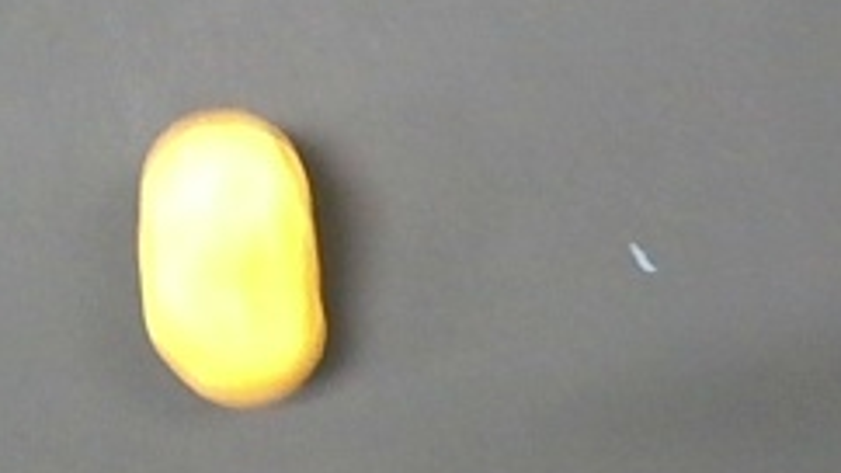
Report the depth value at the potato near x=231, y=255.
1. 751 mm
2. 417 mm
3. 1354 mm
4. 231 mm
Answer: 2.
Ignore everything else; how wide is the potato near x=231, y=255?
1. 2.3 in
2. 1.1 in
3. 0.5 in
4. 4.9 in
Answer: 1.
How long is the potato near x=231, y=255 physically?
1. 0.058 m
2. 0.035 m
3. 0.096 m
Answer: 3.
